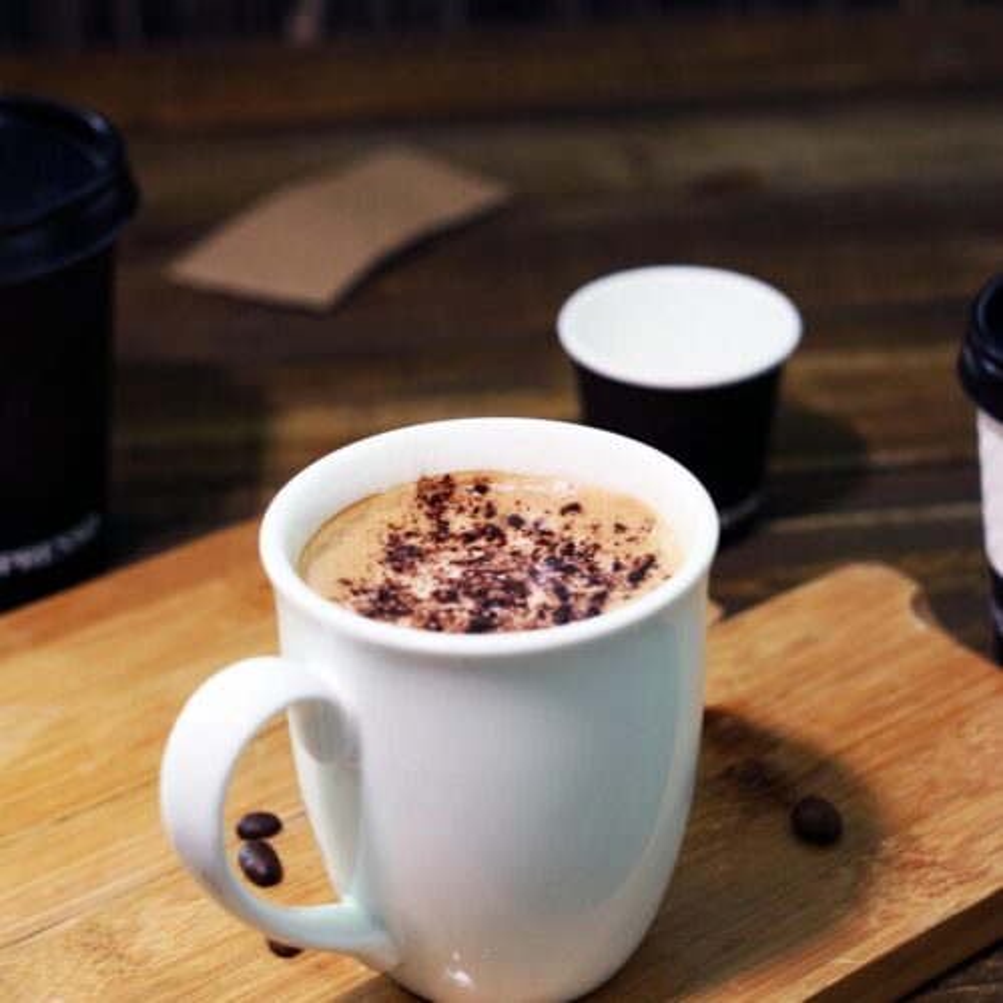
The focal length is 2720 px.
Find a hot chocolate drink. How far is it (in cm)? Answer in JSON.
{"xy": [490, 552], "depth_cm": 51.7}
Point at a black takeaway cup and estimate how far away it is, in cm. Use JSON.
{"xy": [687, 370], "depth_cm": 76.6}
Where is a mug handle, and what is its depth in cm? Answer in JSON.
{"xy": [209, 785], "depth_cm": 47.3}
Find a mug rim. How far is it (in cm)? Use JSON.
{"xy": [484, 642], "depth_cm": 47.2}
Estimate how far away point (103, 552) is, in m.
0.73
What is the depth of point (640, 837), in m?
0.51
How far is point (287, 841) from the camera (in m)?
0.57
